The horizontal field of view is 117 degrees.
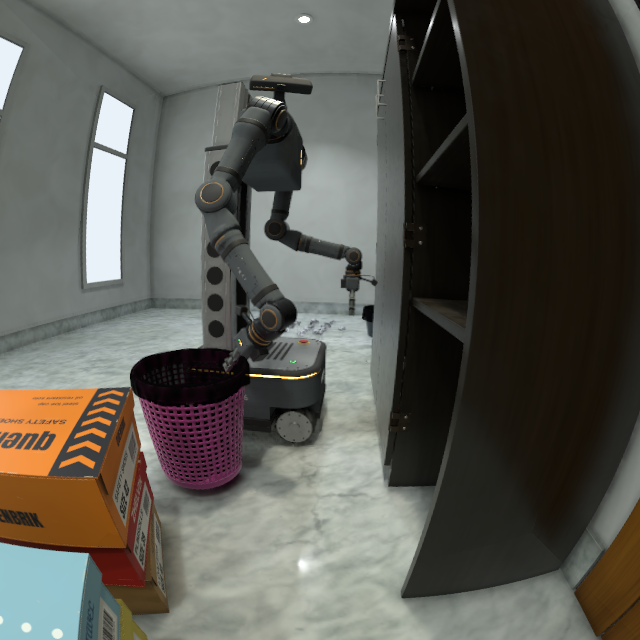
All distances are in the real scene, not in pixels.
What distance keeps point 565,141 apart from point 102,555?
2.548 ft

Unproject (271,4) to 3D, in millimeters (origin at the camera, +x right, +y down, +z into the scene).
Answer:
(-400, -2602, 1632)

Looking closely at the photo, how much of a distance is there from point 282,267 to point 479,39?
3117 millimetres

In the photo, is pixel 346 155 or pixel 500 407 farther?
pixel 346 155

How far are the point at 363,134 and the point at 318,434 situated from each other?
10.138 ft

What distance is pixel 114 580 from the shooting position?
271mm

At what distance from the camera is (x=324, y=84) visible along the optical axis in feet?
9.34

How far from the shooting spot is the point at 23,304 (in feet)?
5.39

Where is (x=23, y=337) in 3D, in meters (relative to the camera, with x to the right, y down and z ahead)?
(-2.268, 0.134, 1.641)

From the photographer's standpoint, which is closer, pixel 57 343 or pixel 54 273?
pixel 57 343

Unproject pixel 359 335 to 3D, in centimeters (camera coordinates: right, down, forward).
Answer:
(30.4, 11.9, 240.4)

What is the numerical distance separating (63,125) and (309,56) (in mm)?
2487

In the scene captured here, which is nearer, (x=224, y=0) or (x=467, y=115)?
(x=467, y=115)

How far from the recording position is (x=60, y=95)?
4.971 ft

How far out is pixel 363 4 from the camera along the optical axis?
1624 mm

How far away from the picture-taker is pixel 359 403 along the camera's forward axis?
123.4 centimetres

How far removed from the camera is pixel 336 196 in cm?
309.3

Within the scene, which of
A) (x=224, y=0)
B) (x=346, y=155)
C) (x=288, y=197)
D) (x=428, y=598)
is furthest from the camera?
(x=346, y=155)

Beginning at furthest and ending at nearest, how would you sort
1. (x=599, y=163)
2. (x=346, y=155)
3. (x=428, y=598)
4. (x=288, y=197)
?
1. (x=346, y=155)
2. (x=288, y=197)
3. (x=428, y=598)
4. (x=599, y=163)

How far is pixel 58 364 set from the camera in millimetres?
1403

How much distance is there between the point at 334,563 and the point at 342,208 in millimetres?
3097

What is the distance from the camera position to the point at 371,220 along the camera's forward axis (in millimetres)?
3105

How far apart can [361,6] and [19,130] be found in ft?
9.42
